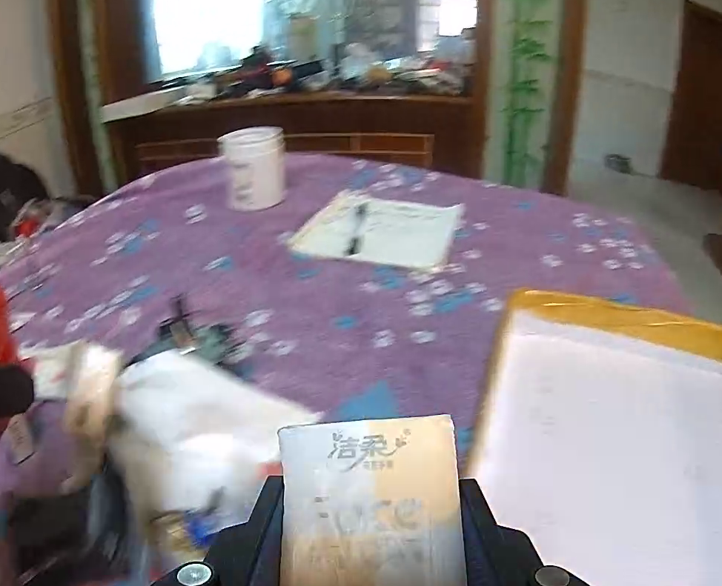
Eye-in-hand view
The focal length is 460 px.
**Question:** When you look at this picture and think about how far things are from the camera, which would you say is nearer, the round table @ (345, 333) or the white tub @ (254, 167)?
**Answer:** the round table

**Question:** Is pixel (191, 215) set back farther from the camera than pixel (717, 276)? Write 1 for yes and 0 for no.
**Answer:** 0

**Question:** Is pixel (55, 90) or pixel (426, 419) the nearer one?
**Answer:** pixel (426, 419)

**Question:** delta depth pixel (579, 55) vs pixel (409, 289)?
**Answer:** 58.3 cm

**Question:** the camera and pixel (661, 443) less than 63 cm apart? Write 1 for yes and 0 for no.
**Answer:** 1

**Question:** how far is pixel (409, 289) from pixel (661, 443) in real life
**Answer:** 26.8 cm

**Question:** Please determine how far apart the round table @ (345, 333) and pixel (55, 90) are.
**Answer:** 173.9 cm

